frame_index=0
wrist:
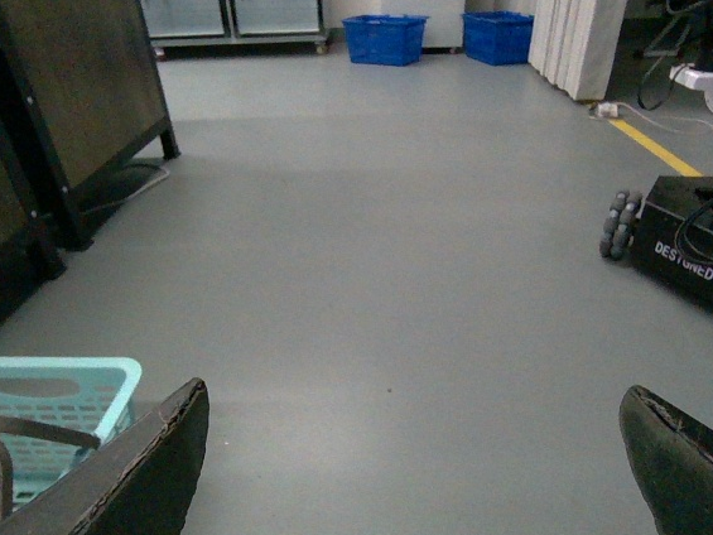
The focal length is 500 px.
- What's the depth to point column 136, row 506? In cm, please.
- Roughly 7.3 cm.
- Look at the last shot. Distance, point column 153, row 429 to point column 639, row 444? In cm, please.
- Around 8.5 cm.
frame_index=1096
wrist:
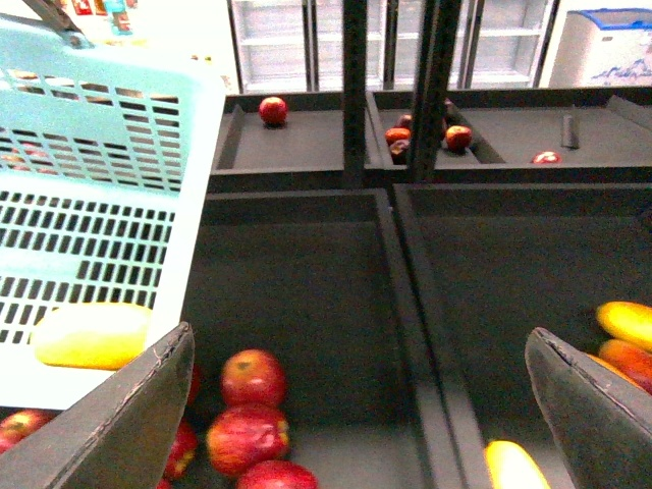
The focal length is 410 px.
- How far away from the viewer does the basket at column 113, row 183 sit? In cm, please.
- Roughly 46.5 cm from the viewpoint.
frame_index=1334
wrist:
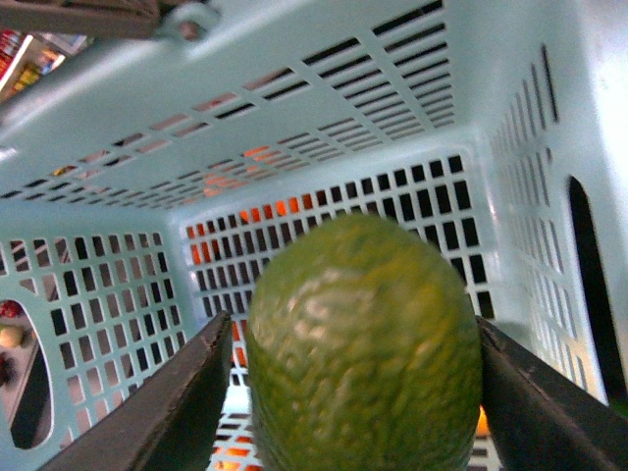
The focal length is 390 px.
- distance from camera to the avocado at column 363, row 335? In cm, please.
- Its depth is about 7.1 cm.
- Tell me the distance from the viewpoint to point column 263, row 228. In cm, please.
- Approximately 36.2 cm.
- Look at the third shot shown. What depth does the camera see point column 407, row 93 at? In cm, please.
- About 19.8 cm.
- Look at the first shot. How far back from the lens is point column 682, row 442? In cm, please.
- It's about 7.8 cm away.
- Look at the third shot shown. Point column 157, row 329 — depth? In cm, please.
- Looks like 36.8 cm.
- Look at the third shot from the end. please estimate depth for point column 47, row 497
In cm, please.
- 6.7 cm or so.
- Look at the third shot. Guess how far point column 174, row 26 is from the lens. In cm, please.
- It's roughly 12.0 cm from the lens.
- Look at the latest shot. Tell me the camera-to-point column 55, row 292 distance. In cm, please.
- That's 29.5 cm.
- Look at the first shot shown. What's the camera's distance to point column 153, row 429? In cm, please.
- Point column 153, row 429 sits about 8.0 cm away.
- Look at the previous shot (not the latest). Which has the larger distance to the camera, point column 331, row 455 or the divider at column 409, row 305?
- The divider at column 409, row 305 sits farther back.
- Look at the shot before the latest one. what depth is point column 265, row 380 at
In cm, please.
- Approximately 48.9 cm.
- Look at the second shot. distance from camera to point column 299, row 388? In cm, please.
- Depth: 54.2 cm.
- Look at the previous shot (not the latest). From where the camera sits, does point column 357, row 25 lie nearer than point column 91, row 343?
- no
